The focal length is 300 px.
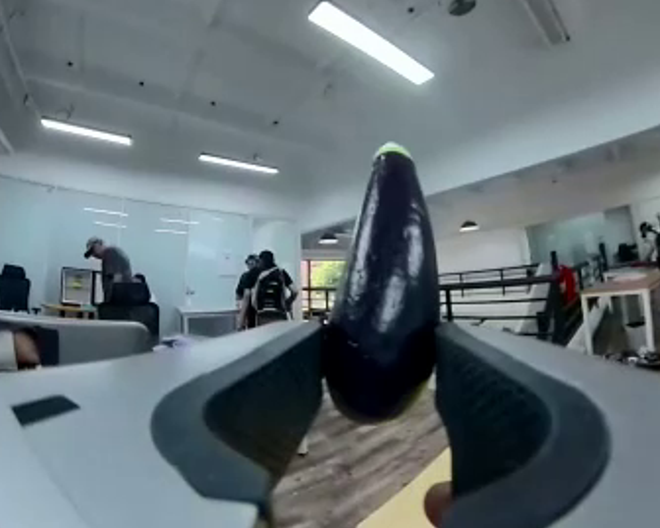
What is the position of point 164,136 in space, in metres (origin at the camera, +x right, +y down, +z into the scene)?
(-3.215, -2.195, 5.000)

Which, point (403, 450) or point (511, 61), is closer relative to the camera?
point (403, 450)

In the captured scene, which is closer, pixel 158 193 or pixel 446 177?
pixel 446 177

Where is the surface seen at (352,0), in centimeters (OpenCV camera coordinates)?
(12.7, -255.8, 217.4)

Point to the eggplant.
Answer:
(385, 260)

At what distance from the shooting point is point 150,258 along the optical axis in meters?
4.942

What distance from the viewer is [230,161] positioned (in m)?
4.393

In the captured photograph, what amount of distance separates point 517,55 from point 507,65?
0.179 m

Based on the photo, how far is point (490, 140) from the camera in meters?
3.004

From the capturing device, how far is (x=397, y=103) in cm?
405.9

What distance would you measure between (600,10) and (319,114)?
427.0cm

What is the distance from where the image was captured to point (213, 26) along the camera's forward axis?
8.464ft

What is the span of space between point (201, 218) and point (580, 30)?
644.9 cm

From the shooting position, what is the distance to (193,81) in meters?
3.587

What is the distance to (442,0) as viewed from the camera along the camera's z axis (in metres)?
1.433

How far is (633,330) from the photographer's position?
2422 mm

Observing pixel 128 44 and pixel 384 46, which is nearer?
pixel 384 46

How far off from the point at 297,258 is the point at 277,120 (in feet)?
9.282
